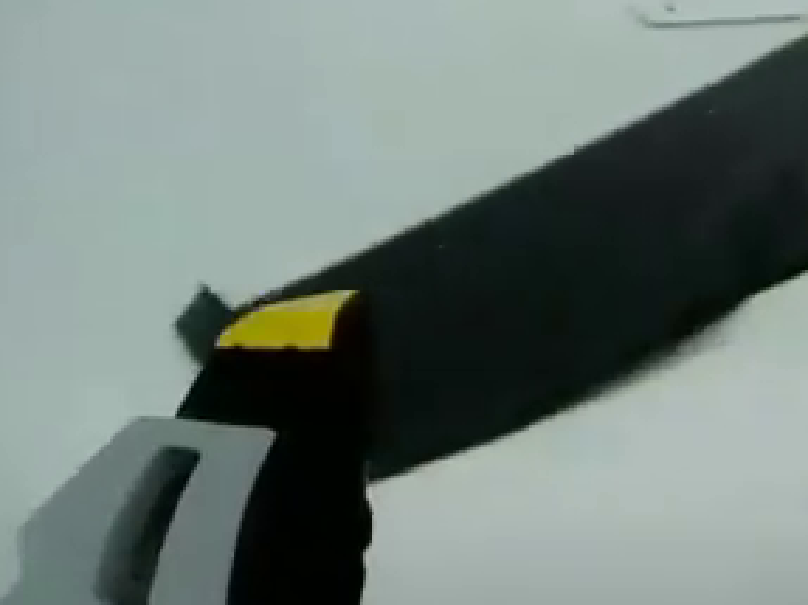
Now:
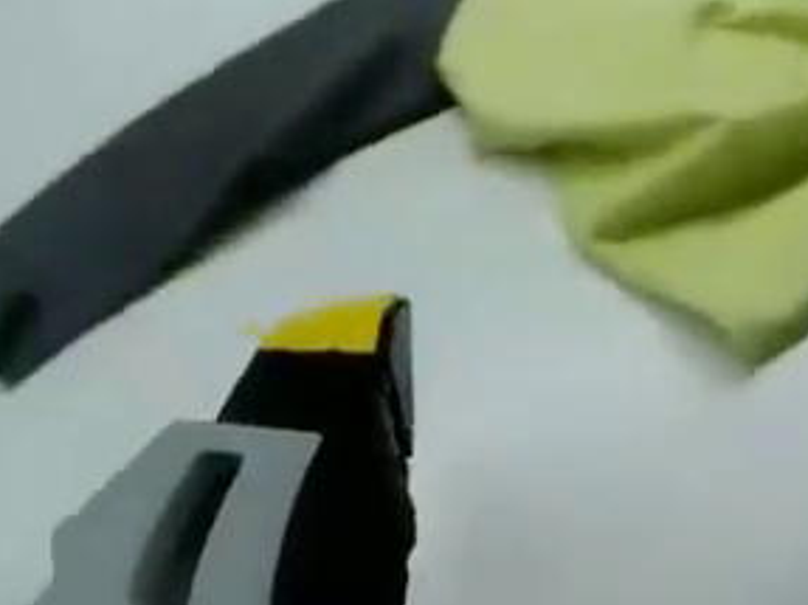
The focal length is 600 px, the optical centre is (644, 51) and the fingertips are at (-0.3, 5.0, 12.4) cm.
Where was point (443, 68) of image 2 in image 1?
out of view
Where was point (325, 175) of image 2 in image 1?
[740, 310]
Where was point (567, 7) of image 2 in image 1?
out of view
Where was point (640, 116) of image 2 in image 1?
out of view
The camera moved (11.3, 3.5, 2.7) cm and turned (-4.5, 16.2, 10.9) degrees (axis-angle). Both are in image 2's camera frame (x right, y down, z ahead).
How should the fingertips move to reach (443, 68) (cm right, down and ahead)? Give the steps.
Same point in image 1: out of view, so can't triangulate
Estimated depth ~ 25.9 cm
Right of the camera ~ -9.1 cm
Down from the camera ~ 0.8 cm
From the fingertips = (right, down, depth) - fingertips = (-9.1, 0.8, 25.9) - (-0.3, 5.0, 12.4) = (-8.8, -4.2, 13.5) cm
Between the fingers? no
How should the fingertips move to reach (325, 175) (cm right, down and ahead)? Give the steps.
Same point in image 1: (740, 310)
Lens distortion: too large to triangulate
Estimated depth ~ 20.4 cm
Right of the camera ~ -12.3 cm
Down from the camera ~ 4.8 cm
From the fingertips = (right, down, depth) - fingertips = (-12.3, 4.8, 20.4) - (-0.3, 5.0, 12.4) = (-12.0, -0.2, 8.0) cm
Between the fingers? no
